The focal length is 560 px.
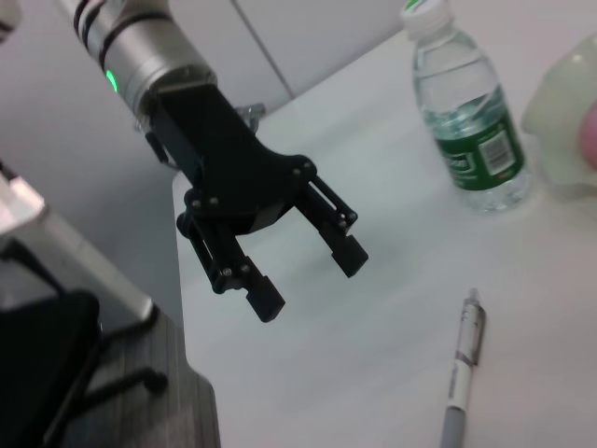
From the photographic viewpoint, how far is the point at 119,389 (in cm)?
159.9

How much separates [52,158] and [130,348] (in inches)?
48.69

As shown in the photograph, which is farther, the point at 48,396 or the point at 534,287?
the point at 48,396

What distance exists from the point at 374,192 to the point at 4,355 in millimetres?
1269

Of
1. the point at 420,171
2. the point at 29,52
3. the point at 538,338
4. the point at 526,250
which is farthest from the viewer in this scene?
the point at 29,52

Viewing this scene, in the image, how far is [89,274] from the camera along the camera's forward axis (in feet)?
5.86

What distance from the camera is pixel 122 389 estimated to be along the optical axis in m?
1.60

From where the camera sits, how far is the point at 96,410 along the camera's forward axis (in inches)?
68.73

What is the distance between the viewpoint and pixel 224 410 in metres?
0.45

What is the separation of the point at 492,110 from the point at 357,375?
0.703ft

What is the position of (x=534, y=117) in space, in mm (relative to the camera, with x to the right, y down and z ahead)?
(178, -84, 441)

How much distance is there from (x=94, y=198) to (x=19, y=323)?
2.888 feet

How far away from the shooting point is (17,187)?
1.95 metres

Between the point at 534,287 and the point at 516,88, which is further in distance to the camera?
the point at 516,88

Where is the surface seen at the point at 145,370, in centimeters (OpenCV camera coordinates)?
(-44.9, 40.9, 160.7)

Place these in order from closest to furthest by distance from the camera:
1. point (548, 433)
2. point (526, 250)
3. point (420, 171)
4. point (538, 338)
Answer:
point (548, 433)
point (538, 338)
point (526, 250)
point (420, 171)

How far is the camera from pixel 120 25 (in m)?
0.38

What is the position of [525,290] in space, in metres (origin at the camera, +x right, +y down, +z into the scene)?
(0.153, 0.045, 0.394)

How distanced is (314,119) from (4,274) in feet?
3.84

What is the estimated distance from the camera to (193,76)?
0.39 metres

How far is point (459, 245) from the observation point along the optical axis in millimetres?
455

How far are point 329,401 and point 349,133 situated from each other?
1.184 feet

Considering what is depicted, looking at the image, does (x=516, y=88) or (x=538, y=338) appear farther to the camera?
(x=516, y=88)
